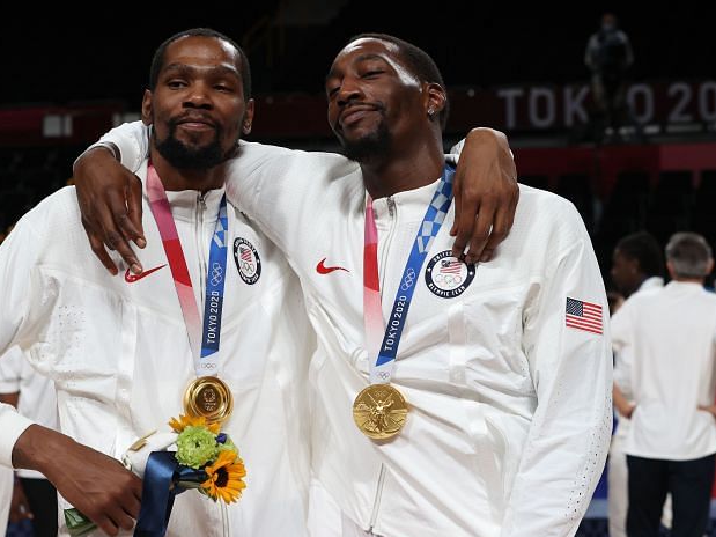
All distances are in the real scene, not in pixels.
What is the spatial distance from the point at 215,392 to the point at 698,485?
4.22 metres

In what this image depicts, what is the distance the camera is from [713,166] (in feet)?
51.1

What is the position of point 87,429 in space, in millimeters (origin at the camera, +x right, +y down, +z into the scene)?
(-660, 394, 2808)

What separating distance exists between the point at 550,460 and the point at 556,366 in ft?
0.70

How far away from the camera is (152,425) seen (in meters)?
2.81

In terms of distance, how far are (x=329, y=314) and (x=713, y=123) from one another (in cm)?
1436

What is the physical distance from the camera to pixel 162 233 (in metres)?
2.97

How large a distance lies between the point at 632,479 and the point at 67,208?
4.36 metres

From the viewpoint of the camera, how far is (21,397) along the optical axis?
6.09 m

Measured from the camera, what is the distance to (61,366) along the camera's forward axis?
9.36ft

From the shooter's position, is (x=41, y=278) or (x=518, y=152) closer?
(x=41, y=278)

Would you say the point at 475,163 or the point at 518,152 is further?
the point at 518,152

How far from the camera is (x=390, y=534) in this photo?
2.72 metres

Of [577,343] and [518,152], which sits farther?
[518,152]

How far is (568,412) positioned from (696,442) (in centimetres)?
397

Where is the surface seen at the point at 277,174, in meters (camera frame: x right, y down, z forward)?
(-0.22, -0.26, 3.14)

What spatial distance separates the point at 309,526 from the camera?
2.94 m

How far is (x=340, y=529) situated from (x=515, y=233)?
0.84 m

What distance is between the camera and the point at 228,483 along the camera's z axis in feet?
8.43

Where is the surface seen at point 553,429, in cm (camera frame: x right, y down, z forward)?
(44, 37, 263)

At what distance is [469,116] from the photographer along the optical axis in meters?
15.9
